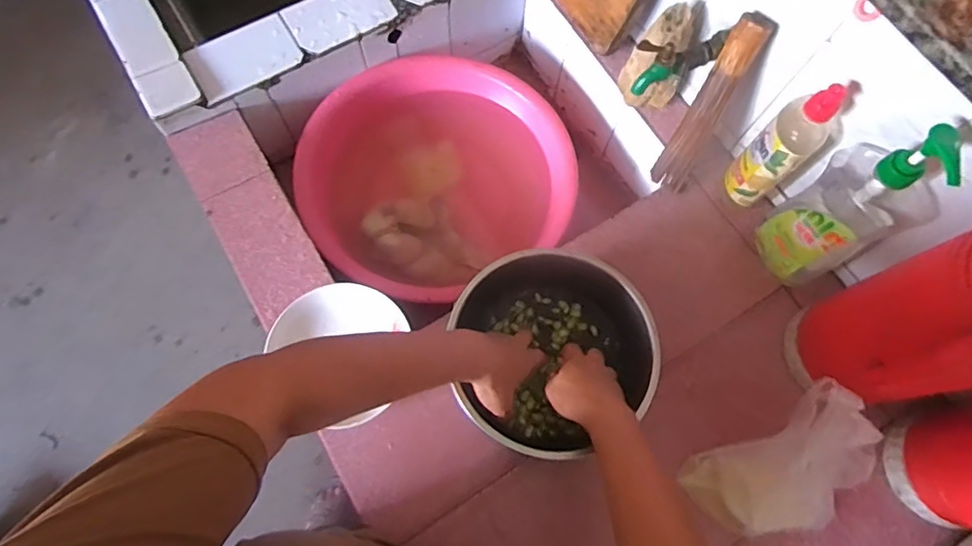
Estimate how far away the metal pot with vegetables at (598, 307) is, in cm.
63.9
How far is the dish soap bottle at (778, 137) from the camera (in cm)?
66.7
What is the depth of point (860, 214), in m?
0.581
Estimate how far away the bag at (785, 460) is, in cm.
57.2
